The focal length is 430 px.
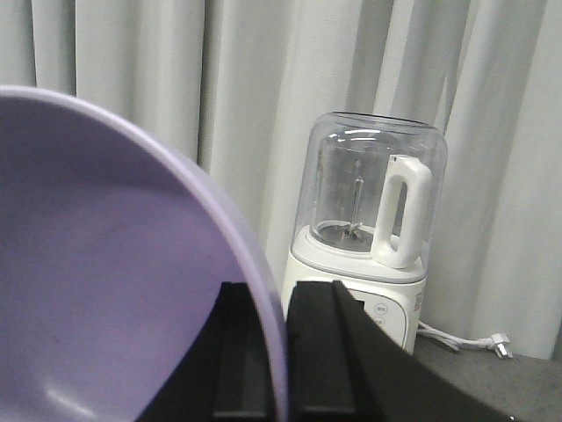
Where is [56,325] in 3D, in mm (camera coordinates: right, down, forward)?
(-84, 48, 164)

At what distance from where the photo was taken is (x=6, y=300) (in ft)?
0.514

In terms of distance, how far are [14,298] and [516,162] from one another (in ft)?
2.395

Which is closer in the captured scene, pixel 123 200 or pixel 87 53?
pixel 123 200

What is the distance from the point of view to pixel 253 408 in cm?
7.0

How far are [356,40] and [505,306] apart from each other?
503mm

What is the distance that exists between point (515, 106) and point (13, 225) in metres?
0.723

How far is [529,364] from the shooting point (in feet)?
2.354

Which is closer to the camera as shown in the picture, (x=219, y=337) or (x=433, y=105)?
(x=219, y=337)

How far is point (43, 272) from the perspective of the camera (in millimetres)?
159

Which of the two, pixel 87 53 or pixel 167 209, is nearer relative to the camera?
pixel 167 209

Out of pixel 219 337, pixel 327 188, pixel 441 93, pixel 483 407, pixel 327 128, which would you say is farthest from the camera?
pixel 441 93

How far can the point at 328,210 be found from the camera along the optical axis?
2.197ft

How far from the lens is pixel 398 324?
57.2cm

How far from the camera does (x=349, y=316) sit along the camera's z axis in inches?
3.71

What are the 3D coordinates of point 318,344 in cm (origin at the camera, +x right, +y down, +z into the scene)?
(0.7, 3.1, 9.1)

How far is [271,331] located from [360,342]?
1.7cm

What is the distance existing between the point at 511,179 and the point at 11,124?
0.743 metres

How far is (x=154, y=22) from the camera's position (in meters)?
0.745

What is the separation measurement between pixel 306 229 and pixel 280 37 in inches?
12.68

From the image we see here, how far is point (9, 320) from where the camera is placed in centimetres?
15.8

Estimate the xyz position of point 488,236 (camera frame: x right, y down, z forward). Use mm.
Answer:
(344, 67, 736)

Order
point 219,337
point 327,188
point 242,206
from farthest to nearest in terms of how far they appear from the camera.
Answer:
point 242,206, point 327,188, point 219,337
